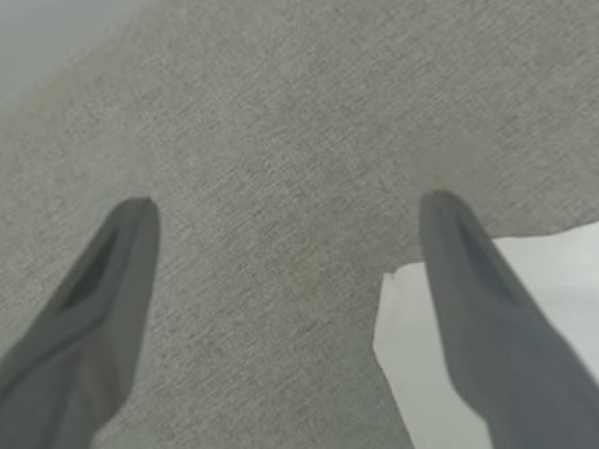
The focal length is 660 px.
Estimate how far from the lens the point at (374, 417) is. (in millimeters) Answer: ~216 millimeters
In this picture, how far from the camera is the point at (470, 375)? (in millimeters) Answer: ~85 millimeters
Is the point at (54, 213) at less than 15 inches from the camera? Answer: yes
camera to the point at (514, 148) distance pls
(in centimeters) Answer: ~23 centimeters
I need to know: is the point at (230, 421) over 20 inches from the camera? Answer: no
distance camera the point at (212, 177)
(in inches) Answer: ~10 inches
